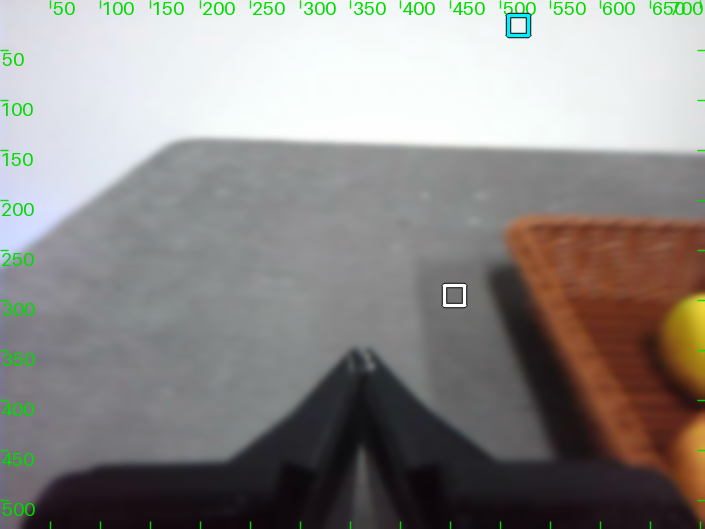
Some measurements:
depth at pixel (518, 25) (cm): 67
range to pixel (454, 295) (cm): 40
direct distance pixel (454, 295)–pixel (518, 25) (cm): 46
